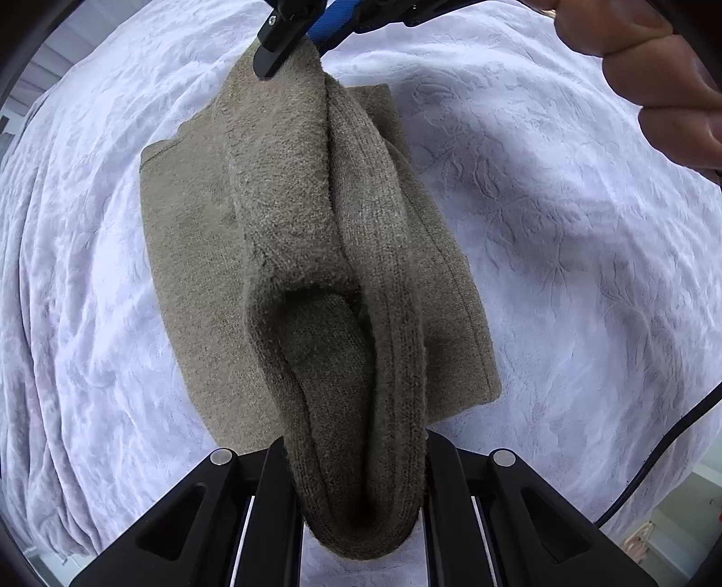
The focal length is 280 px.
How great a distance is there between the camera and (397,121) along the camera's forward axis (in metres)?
0.16

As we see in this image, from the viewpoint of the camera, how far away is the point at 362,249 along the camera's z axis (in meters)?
0.07

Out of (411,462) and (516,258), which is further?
(516,258)

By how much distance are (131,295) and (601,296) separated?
42.9 cm

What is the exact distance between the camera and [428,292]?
0.524 feet

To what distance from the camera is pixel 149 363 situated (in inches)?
8.02

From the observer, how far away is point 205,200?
0.597ft

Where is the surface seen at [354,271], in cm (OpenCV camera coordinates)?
(-0.2, -1.0, 7.2)

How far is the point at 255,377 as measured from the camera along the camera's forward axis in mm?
167

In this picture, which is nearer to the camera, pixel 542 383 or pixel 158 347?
pixel 542 383

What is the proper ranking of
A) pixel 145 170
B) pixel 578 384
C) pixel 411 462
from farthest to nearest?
pixel 145 170, pixel 578 384, pixel 411 462

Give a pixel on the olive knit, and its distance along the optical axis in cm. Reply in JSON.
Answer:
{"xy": [189, 252], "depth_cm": 18.2}

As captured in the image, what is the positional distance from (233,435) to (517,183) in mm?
282

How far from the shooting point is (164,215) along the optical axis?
0.18 metres

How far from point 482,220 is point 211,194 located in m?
0.20

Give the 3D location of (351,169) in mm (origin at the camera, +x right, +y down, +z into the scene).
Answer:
(-4, -41, 74)

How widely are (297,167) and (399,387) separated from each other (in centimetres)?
6.7

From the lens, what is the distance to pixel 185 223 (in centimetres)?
18.3
